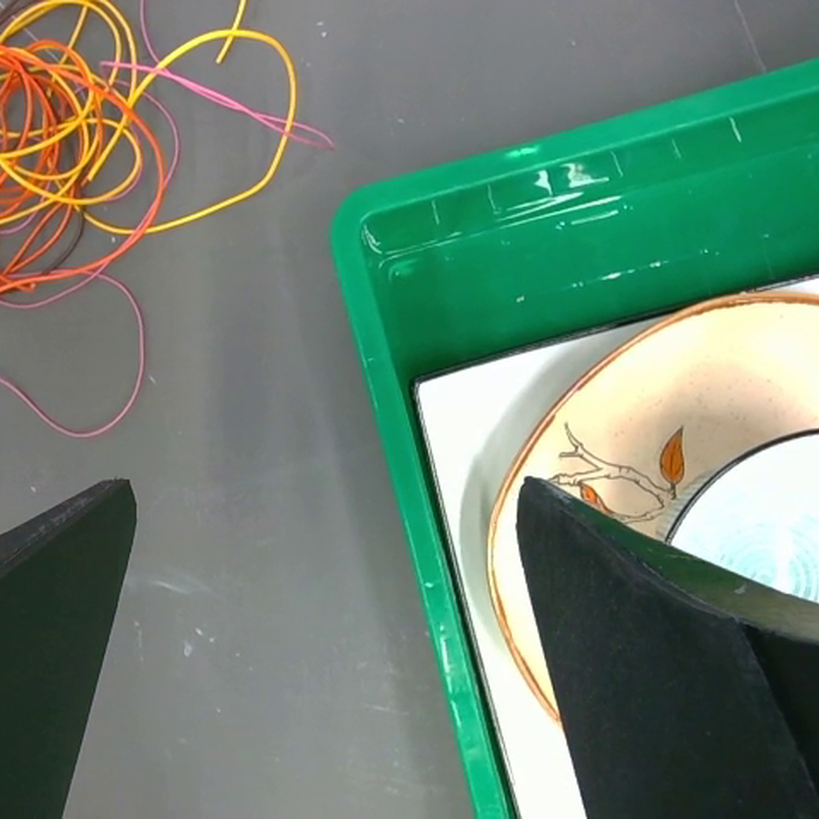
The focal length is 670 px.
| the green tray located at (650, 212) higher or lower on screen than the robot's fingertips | higher |
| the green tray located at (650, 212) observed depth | 0.282 m |
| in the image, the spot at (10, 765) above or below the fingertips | below |
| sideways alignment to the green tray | right 0.140 m |
